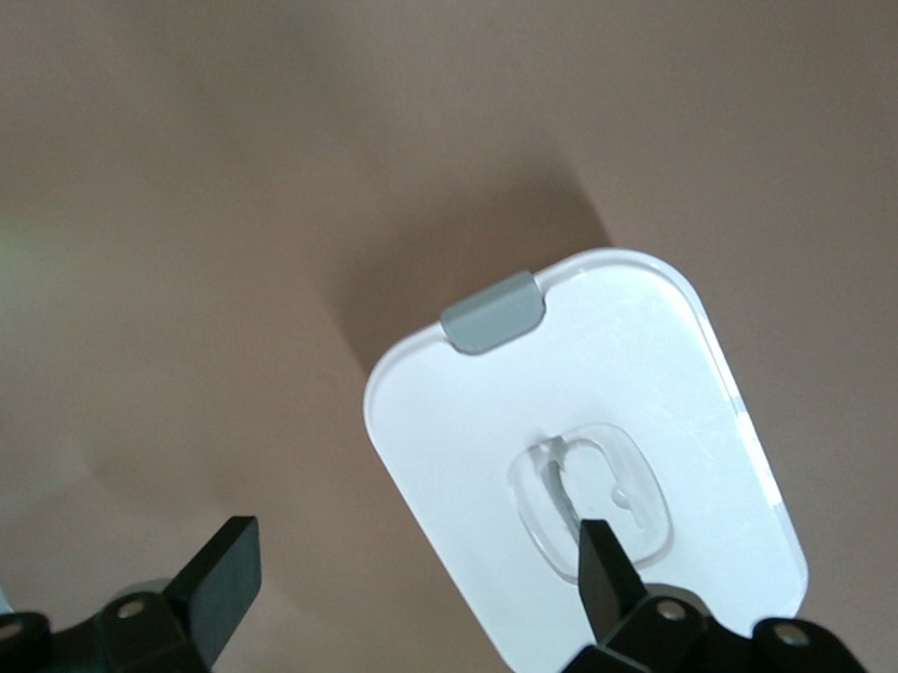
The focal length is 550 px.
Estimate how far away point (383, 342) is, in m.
0.521
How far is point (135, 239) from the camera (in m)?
0.512
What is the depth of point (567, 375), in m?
0.353
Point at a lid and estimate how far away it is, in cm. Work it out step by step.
Pixel: (568, 396)
Edges: (430, 539), (744, 407)
Size in the image = sqrt((744 - 430)^2 + (539 - 407)^2) = 341 px
True size: about 23.6 cm
Depth = focal length * true size / size in the image = 550 * 23.6 / 341 = 38.1 cm
